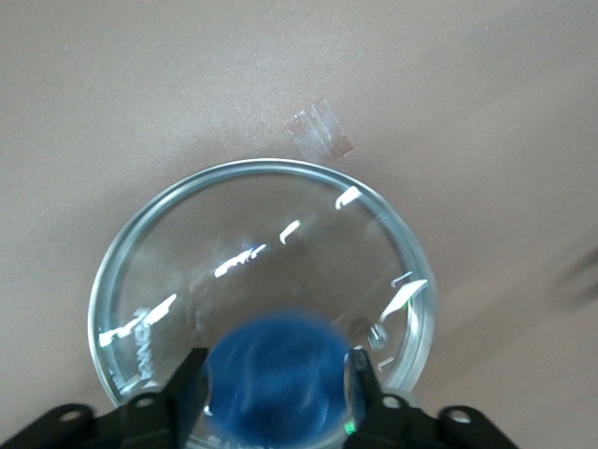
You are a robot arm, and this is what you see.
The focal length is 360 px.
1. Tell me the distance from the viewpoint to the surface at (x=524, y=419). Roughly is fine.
9 in
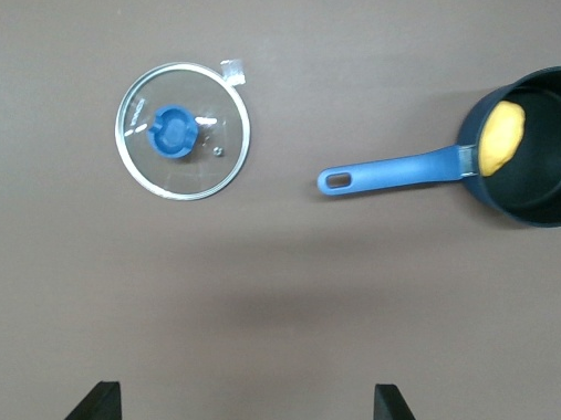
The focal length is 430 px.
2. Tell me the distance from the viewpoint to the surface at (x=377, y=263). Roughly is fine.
22 in
